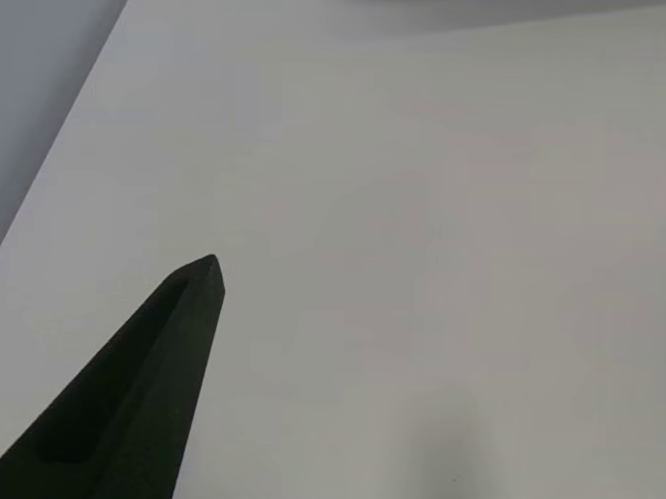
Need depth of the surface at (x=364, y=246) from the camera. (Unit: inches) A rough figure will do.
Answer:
The surface at (x=364, y=246) sits about 12 in away.
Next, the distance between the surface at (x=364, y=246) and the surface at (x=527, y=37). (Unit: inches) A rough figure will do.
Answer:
Looks like 8 in.
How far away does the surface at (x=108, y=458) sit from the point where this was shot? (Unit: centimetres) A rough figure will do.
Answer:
The camera is 8 cm from the surface at (x=108, y=458).
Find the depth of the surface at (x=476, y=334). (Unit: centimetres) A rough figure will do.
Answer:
Its depth is about 25 cm.
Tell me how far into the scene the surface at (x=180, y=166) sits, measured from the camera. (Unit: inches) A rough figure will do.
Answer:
Its depth is about 14 in.
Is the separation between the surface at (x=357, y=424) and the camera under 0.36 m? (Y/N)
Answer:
Y
